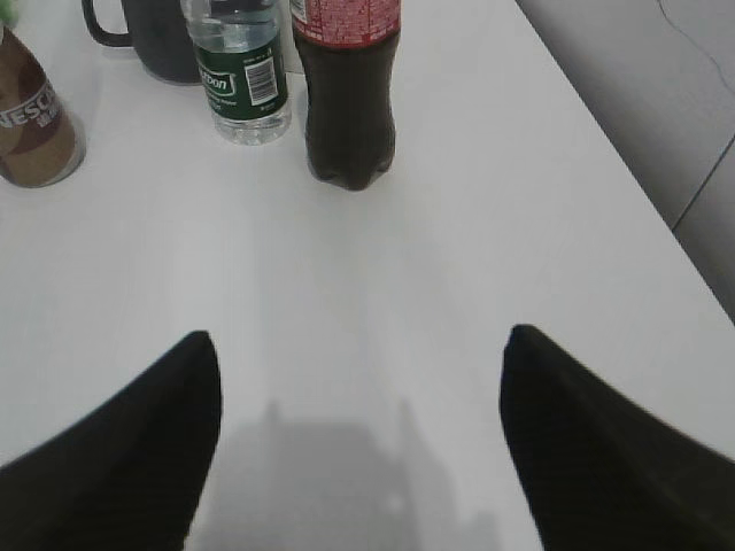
Checking: how far is pixel (425, 187) from my camera right now, in m? From where the picture was taken, pixel (425, 187) is about 0.376 m away.
Does the gap between the lens and pixel (401, 269) exceed 0.5 m? Answer yes or no. no
Need depth of pixel (596, 129) from the camera. Report lengths in m. The distance from the camera to pixel (596, 129) is 0.409 m.
Does pixel (698, 35) lie beyond 0.2 m of the camera? Answer yes or no. yes
For this image, determine the depth of pixel (333, 153). Report lengths in m. From where the picture was taken, pixel (333, 153) is about 0.353 m away.
Please verify whether the lens is less than 0.2 m from pixel (451, 165). Answer yes or no. no
What's the range from the camera to pixel (702, 511), in m? The estimated depth of pixel (702, 511) from the camera is 0.064 m.
